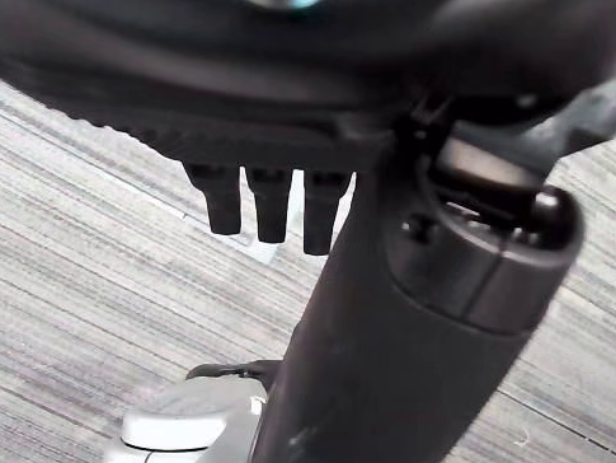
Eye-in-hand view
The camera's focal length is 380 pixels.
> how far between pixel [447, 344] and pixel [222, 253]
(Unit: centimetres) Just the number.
60.0
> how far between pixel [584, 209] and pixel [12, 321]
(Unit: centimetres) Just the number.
111.8
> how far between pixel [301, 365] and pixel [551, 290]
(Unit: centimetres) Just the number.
5.0
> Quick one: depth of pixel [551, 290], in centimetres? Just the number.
6.1
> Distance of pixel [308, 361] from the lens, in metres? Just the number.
0.079
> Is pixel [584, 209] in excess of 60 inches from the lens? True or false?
False.
